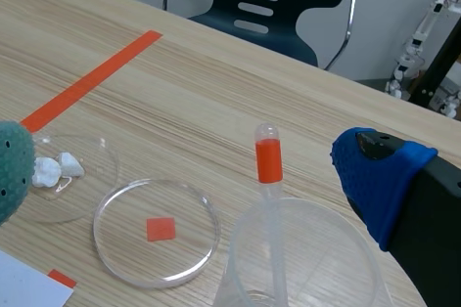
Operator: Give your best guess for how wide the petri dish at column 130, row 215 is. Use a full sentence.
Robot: The petri dish at column 130, row 215 is roughly 93 mm across.
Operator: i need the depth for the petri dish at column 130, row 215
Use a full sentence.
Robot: The distance between the lens and the petri dish at column 130, row 215 is 290 mm.
